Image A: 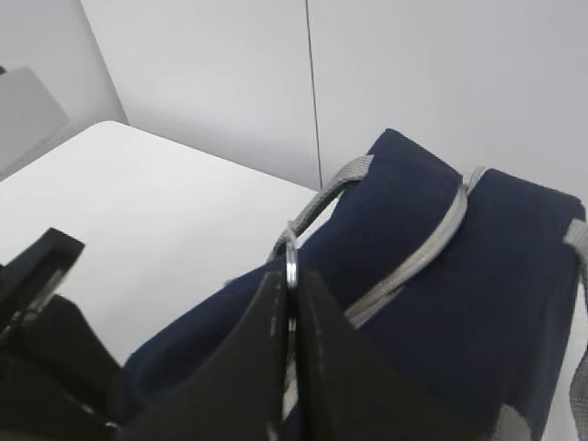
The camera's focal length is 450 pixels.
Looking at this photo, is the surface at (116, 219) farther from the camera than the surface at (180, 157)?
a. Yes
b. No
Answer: b.
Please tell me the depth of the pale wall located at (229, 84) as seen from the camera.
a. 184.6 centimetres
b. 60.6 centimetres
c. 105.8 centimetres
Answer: b.
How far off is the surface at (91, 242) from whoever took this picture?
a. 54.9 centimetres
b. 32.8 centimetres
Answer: a.
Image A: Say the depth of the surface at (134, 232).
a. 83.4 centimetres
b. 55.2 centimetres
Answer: b.
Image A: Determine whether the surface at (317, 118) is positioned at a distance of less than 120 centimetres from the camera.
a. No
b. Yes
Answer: b.
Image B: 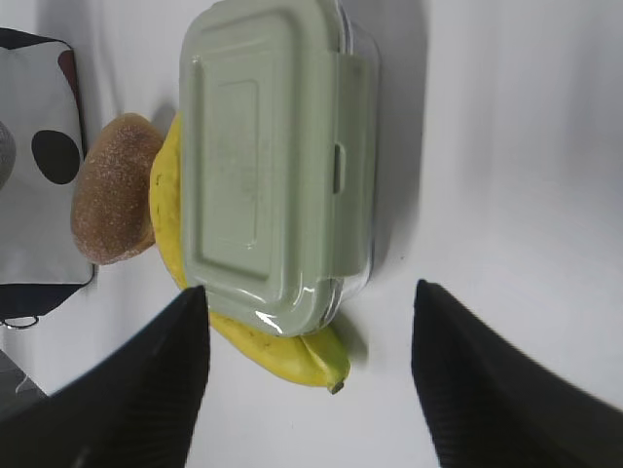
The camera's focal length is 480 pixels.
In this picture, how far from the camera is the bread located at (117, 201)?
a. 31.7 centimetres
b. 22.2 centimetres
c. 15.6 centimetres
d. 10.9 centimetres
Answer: a.
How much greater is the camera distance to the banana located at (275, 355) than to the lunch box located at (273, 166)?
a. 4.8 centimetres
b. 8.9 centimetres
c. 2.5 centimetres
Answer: a.
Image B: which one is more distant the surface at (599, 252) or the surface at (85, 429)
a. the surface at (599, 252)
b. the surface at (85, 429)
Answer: a.
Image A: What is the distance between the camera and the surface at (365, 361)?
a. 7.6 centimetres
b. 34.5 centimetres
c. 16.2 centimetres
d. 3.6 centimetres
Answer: a.
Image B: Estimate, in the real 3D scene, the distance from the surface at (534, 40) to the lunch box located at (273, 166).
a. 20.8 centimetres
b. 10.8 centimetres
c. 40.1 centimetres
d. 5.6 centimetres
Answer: b.
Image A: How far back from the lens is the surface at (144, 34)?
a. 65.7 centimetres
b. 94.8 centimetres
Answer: a.
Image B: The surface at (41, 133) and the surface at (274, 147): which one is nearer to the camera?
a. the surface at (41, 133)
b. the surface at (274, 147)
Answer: b.
